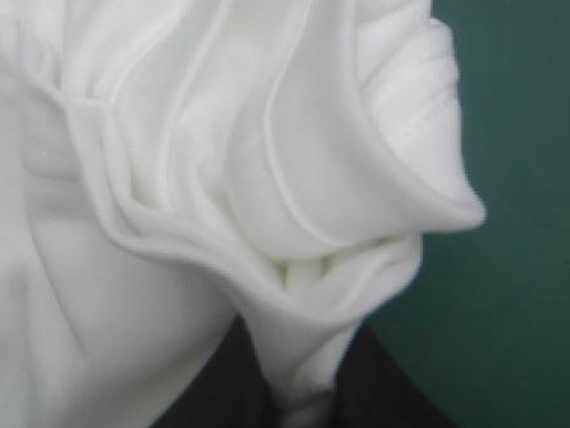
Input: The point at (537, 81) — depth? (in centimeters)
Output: 19.9 centimeters
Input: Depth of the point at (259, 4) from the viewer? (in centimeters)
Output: 12.7 centimeters
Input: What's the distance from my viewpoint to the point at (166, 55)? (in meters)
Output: 0.128 meters
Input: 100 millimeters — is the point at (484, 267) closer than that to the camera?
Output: no
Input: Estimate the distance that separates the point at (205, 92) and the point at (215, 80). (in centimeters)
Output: 0.3 centimeters
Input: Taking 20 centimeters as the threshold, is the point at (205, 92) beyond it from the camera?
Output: no
